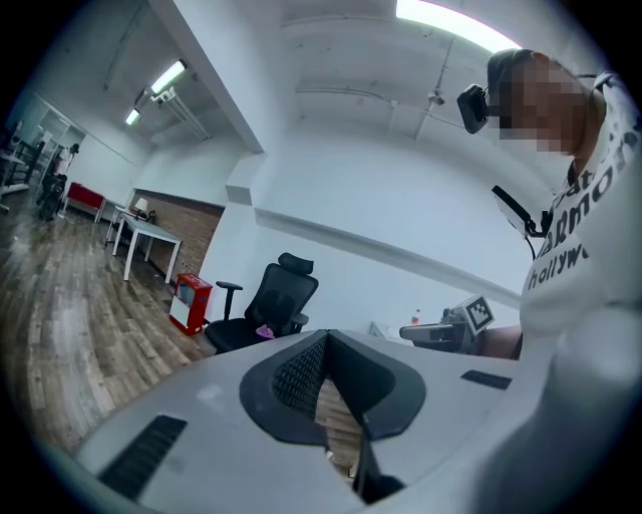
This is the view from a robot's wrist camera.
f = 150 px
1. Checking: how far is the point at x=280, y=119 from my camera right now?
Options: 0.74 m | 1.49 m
1.49 m
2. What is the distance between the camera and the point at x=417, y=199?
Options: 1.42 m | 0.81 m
1.42 m
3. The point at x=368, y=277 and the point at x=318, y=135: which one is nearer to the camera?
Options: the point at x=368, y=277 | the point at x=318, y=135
the point at x=368, y=277
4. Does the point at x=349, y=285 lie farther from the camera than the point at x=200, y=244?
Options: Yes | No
No
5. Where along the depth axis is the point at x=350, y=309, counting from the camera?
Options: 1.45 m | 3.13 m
1.45 m
